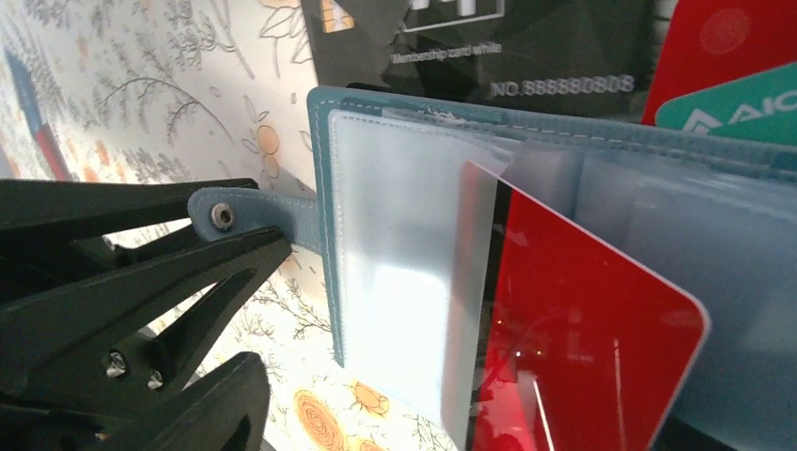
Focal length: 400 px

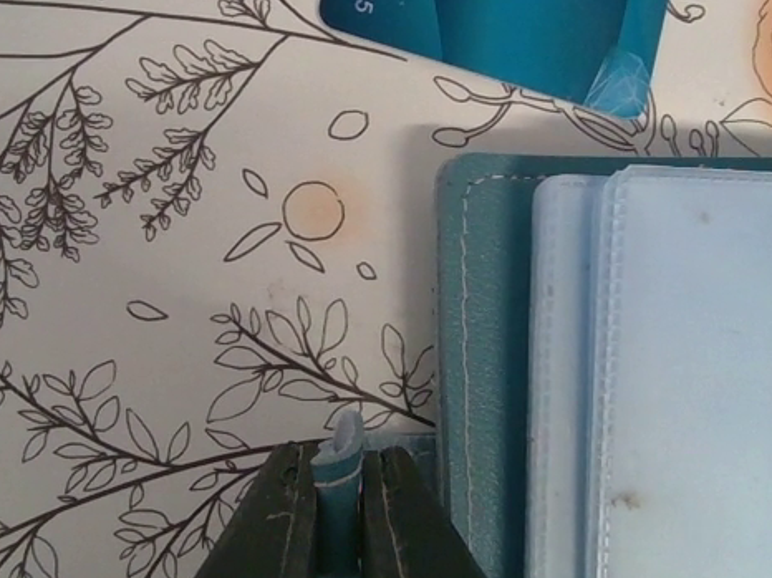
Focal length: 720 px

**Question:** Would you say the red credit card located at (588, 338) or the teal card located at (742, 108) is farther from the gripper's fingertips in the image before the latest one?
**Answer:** teal card

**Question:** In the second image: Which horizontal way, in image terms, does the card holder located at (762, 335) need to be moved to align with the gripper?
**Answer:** left

